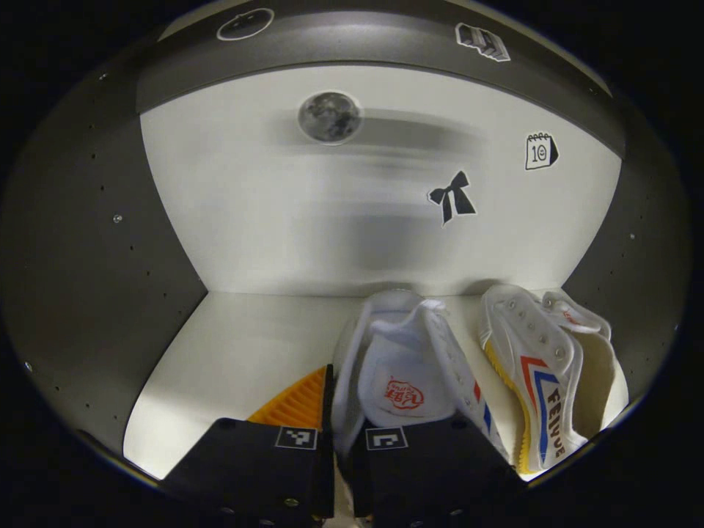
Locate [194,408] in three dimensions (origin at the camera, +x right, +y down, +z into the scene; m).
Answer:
(-0.115, 0.120, 0.110)

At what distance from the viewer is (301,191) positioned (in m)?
0.158

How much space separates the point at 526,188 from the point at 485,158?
5.5cm

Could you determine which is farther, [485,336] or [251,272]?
[251,272]

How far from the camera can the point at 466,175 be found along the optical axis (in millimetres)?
149

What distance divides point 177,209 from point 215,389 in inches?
6.78

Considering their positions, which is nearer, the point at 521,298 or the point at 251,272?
the point at 521,298

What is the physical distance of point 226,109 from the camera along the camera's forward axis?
10.2 cm

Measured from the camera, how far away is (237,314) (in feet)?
0.704

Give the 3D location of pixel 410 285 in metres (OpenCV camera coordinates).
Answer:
(0.061, 0.025, 0.237)

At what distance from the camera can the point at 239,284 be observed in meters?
0.232

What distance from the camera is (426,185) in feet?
0.514

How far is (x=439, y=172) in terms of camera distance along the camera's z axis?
0.148 metres

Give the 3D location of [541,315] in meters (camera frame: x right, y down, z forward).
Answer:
(0.130, 0.040, 0.118)

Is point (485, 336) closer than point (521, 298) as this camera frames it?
No

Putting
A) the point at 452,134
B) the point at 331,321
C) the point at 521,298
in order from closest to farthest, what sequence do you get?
the point at 452,134 < the point at 521,298 < the point at 331,321

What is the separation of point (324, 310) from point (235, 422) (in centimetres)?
17.0

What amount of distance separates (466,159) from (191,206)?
21.9cm

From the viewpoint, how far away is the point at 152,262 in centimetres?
15.1

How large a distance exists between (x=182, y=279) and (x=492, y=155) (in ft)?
1.009

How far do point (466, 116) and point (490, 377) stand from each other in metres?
0.220

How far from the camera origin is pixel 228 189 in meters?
0.151

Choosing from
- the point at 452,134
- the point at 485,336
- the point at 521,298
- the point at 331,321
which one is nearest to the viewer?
the point at 452,134
